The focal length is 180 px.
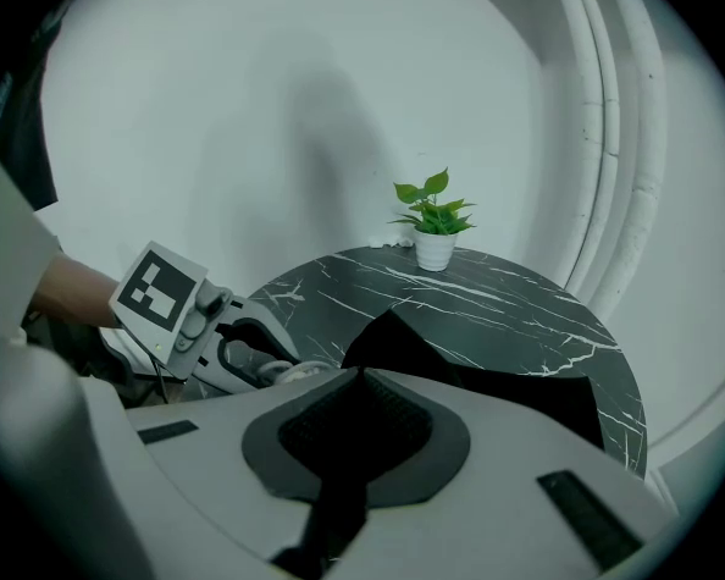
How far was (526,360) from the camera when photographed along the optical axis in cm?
20.6

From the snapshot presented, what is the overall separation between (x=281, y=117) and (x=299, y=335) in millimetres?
538

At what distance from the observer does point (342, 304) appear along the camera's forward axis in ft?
1.163

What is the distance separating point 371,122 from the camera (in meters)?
0.397

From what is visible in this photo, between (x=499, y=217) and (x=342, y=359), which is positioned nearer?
(x=342, y=359)

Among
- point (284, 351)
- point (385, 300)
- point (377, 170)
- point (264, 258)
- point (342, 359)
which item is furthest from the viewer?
point (264, 258)

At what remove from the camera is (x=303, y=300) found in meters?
0.375

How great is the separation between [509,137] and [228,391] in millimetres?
974

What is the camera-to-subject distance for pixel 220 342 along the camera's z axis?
0.157 m

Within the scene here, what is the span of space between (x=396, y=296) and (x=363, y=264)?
0.166m

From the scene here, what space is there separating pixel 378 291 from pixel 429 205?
222mm

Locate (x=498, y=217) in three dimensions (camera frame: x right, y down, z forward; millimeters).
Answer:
(550, -287, 612)

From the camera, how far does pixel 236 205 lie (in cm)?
44.8

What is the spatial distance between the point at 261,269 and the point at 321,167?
14.64 inches

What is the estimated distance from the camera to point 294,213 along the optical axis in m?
0.500

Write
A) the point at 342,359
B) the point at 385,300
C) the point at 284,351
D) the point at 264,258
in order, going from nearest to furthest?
the point at 284,351
the point at 342,359
the point at 385,300
the point at 264,258

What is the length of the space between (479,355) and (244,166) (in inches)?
26.53

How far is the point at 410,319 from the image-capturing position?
308 millimetres

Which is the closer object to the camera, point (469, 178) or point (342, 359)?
point (342, 359)

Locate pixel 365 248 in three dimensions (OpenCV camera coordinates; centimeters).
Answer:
(1.0, -13.5, 59.0)

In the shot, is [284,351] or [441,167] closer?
[284,351]

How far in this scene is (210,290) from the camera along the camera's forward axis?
0.479ft

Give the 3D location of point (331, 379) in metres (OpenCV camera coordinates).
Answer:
(-0.017, 0.049, 0.096)
